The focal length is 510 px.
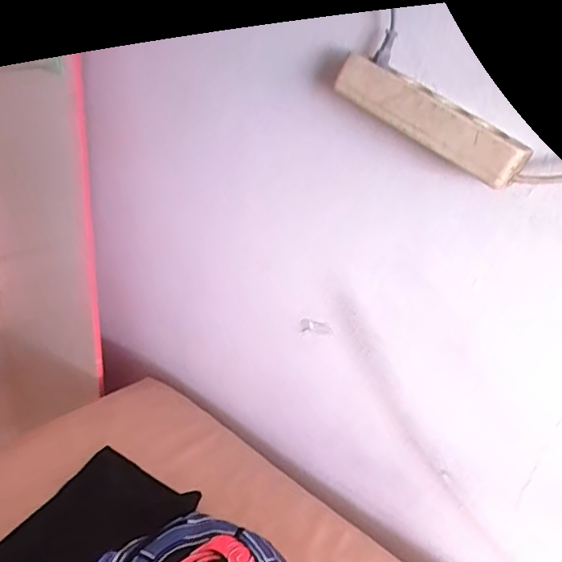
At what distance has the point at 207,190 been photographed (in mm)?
919

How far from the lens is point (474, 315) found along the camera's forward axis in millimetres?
571

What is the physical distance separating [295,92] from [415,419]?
1.937ft

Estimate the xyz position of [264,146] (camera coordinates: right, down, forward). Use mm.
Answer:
(-30, -243, 925)

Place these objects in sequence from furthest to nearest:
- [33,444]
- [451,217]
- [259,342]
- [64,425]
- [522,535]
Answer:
[259,342] → [64,425] → [33,444] → [522,535] → [451,217]

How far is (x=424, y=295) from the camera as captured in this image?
0.601 meters

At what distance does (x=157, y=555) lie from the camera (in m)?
0.609

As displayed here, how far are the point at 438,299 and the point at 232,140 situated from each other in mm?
453

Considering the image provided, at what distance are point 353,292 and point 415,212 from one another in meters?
0.141

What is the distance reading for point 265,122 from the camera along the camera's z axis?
89.3 cm

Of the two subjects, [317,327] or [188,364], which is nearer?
[317,327]

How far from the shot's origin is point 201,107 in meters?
0.753

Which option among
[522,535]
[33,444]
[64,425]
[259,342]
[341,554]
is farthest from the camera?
[259,342]

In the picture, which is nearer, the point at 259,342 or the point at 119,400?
the point at 119,400

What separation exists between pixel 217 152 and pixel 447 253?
454 mm

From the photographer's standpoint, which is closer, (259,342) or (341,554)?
(341,554)

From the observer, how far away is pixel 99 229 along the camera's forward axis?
931 millimetres

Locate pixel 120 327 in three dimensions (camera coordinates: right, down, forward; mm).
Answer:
(-368, 108, 1177)

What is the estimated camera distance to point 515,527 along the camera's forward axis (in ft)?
2.018

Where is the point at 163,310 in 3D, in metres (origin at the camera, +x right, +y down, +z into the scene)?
(-0.268, 0.067, 1.167)

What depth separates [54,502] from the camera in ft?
2.288

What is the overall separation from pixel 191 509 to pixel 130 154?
0.497m

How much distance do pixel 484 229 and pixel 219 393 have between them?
2.825 feet
